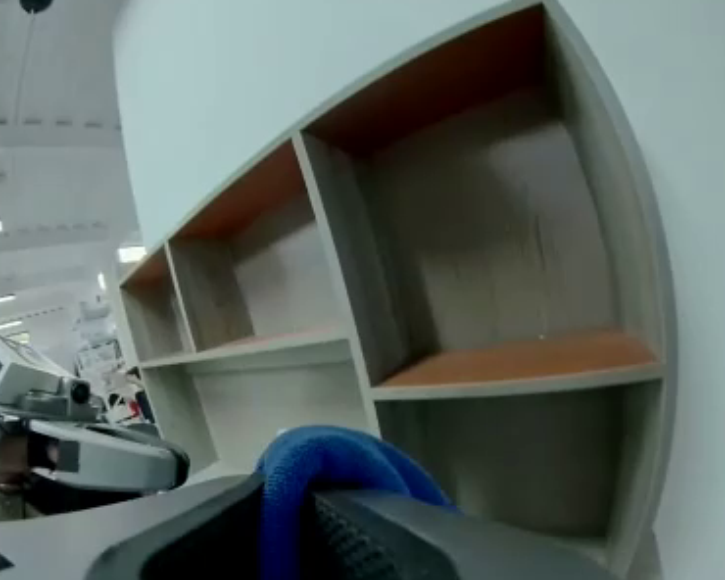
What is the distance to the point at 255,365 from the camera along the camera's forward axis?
0.545 metres

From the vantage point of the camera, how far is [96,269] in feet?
10.439

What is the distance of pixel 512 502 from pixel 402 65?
1.713ft

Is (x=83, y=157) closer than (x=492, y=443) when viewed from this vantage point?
No

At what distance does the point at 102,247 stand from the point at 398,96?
4.305 metres

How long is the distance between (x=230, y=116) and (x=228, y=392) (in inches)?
23.75

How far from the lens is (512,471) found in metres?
0.350

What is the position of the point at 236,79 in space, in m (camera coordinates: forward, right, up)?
(0.482, -0.219, 0.417)

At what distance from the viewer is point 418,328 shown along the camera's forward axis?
0.391 meters

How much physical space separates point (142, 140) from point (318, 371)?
83.0 centimetres

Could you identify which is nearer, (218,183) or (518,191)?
(518,191)

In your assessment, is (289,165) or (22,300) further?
(22,300)

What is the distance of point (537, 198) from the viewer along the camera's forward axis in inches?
12.38

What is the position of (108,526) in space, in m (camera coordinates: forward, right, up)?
(0.041, -0.058, -0.057)

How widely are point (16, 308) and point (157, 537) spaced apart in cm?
494.3

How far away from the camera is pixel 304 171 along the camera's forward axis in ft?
0.938

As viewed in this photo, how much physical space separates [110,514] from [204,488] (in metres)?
0.031

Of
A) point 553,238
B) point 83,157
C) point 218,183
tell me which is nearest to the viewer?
point 553,238

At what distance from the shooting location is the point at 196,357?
0.432 metres

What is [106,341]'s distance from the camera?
310.1 cm

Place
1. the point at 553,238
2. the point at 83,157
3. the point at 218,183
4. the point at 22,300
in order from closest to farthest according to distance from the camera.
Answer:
the point at 553,238, the point at 218,183, the point at 83,157, the point at 22,300

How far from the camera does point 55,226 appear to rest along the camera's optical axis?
2.243 metres

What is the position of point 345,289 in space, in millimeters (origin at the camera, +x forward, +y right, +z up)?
(285, -15, 1)
